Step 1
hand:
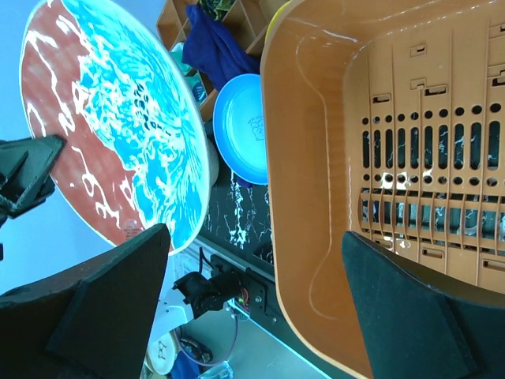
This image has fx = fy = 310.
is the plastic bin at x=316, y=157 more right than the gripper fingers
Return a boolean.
True
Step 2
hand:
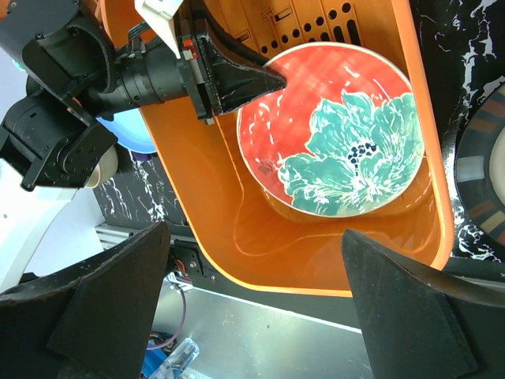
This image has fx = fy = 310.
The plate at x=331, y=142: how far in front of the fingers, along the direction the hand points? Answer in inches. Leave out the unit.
8.2
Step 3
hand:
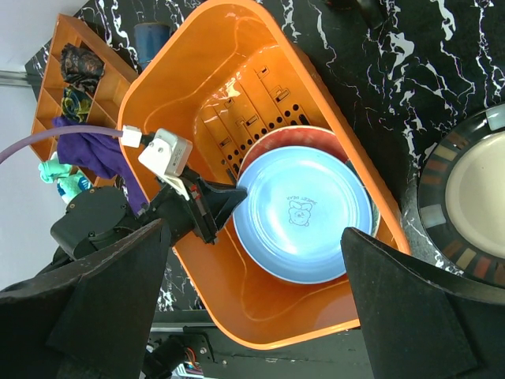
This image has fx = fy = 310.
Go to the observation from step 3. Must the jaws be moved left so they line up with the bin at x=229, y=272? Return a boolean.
True
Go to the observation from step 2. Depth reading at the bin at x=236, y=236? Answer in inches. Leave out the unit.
16.7
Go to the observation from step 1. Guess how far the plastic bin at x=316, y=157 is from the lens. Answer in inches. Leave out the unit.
15.8
